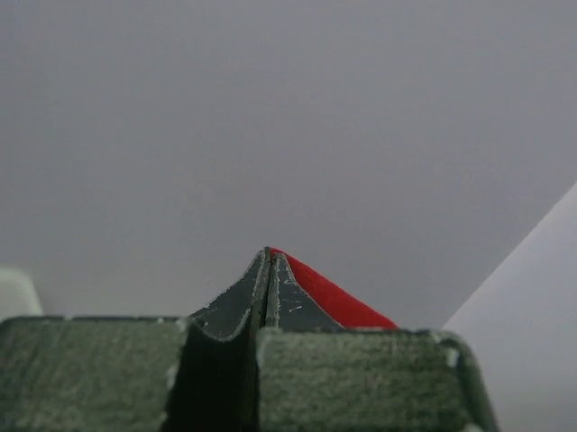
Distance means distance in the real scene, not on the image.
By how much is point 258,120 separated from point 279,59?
3.39 inches

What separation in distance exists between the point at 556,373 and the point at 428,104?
23.50 inches

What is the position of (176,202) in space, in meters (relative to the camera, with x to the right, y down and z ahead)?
(-0.175, -0.024, 0.555)

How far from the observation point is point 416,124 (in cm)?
56.6

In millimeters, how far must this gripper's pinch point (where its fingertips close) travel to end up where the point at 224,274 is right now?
538

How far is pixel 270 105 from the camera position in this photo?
0.50m

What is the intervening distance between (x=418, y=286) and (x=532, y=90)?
1.498 ft

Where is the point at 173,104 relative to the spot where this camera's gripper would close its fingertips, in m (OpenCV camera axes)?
(-0.145, -0.169, 0.318)

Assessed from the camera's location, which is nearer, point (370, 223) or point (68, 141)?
point (68, 141)

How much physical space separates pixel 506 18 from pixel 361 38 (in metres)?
0.22

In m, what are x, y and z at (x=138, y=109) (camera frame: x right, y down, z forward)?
(-0.196, -0.143, 0.461)

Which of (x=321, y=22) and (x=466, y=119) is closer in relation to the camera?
(x=321, y=22)

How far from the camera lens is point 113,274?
2.004 feet

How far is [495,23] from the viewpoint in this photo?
499 millimetres

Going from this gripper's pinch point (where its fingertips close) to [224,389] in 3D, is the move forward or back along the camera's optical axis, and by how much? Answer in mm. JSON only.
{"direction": "back", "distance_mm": 95}

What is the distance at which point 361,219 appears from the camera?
0.66 m

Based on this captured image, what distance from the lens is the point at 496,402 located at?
78.4 centimetres

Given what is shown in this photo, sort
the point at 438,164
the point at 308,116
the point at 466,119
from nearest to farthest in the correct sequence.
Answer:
the point at 308,116 < the point at 466,119 < the point at 438,164

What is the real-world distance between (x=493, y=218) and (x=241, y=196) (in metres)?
0.54

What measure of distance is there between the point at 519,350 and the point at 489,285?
6.18 inches

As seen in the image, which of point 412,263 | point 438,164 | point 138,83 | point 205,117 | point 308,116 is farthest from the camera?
point 412,263

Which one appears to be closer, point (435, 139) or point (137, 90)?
point (137, 90)

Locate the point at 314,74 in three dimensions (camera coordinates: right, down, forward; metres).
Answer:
(0.037, -0.199, 0.484)

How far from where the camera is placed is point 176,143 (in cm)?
49.9

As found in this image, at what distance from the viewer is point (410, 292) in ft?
2.72

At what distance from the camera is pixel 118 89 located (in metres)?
0.44

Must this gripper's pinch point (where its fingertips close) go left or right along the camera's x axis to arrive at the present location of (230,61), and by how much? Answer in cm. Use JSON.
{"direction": "left", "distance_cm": 6.7}
